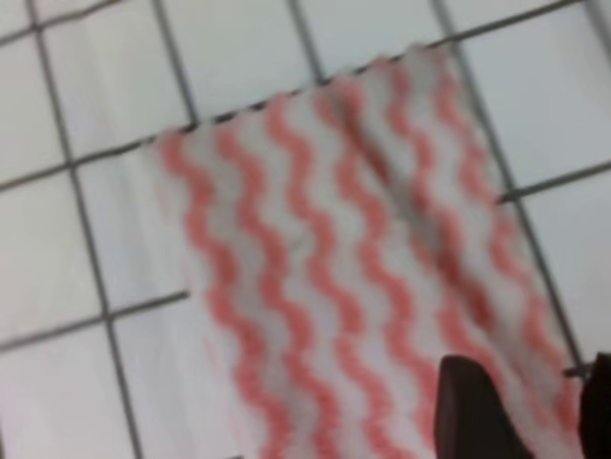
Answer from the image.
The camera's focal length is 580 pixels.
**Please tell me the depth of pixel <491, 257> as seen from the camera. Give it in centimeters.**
16.0

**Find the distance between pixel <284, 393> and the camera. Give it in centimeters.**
16.0

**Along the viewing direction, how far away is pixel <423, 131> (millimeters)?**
168

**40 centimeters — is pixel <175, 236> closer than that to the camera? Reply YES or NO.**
YES

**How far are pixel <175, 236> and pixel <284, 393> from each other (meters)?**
0.055

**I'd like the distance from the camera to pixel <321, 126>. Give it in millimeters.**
173

